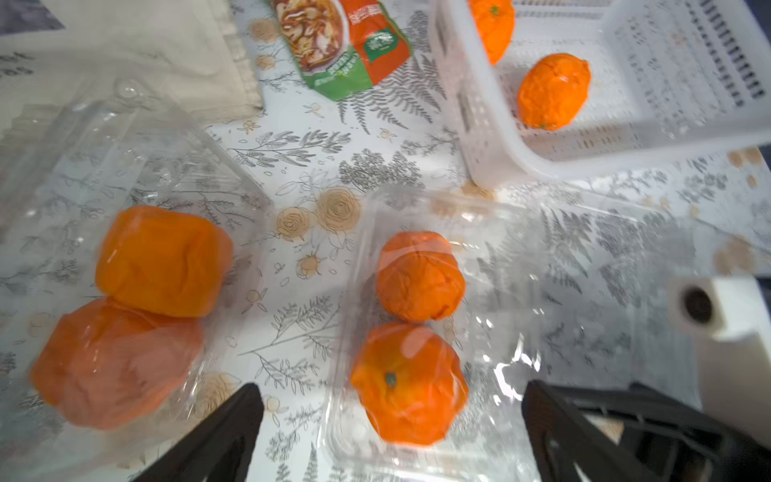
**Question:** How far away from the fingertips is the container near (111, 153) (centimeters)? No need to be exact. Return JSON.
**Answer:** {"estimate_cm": 29}

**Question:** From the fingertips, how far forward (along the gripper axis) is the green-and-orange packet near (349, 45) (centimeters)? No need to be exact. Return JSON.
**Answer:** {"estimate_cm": 28}

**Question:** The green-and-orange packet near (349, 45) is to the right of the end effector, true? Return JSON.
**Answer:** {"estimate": false}

